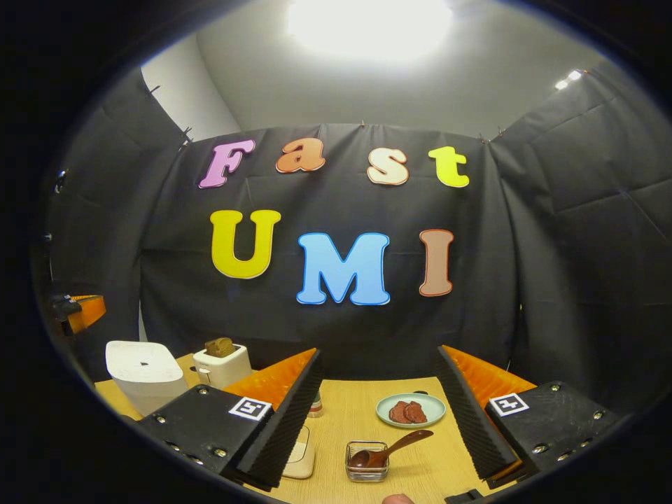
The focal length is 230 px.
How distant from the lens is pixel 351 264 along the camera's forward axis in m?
0.840

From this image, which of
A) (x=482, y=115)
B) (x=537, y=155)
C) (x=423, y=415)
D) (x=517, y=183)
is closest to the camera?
(x=423, y=415)

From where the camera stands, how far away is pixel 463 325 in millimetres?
757

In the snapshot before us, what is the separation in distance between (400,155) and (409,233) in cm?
44.1

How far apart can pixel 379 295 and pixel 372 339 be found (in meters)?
0.200

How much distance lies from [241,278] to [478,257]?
98.1 centimetres

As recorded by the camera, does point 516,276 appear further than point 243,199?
No

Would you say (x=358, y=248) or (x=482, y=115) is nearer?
(x=358, y=248)

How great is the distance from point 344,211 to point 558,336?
1.009 metres

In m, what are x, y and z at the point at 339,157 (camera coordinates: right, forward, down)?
(0.002, 0.942, -0.488)

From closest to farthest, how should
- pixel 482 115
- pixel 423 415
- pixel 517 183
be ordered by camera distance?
pixel 423 415, pixel 517 183, pixel 482 115

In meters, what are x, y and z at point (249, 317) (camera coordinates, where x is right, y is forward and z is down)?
(-0.361, 0.833, 0.294)

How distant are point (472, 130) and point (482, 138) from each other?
108.5 cm

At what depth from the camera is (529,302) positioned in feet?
1.985

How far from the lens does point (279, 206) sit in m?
0.909

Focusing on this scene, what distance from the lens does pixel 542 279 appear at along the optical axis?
0.569 metres

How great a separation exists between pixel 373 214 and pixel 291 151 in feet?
1.749

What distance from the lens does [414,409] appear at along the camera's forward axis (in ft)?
1.499

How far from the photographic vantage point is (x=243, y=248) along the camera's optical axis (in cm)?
88.5

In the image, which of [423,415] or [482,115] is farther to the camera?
[482,115]

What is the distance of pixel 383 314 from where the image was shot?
799 millimetres

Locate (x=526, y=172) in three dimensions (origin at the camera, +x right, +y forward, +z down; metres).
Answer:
(0.831, 0.677, -0.426)

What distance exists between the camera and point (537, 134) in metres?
0.564
